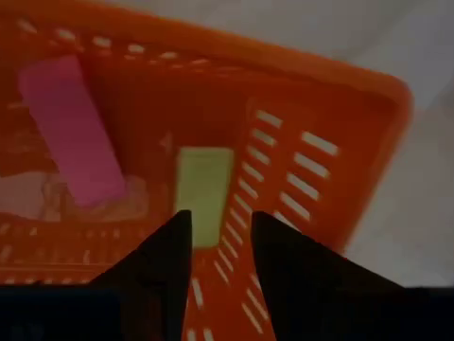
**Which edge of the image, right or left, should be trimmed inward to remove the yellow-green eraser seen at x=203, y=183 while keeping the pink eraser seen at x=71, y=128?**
right

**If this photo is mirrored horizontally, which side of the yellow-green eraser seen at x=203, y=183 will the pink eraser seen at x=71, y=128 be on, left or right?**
right

